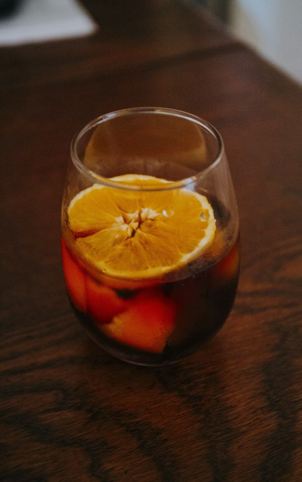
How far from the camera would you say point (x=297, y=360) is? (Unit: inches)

~15.0 in

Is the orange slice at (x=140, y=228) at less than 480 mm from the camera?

yes

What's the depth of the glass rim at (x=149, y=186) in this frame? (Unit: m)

~0.310 m

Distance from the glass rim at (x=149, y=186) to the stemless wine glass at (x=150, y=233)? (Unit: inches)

~1.2 in

